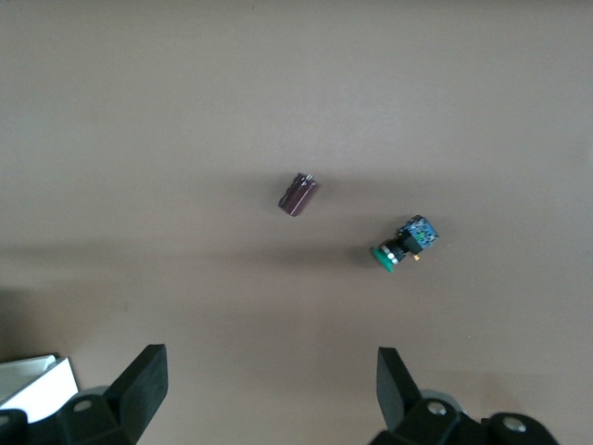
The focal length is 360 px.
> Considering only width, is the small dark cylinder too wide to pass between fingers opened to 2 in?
Nope
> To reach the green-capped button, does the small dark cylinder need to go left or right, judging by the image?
Right
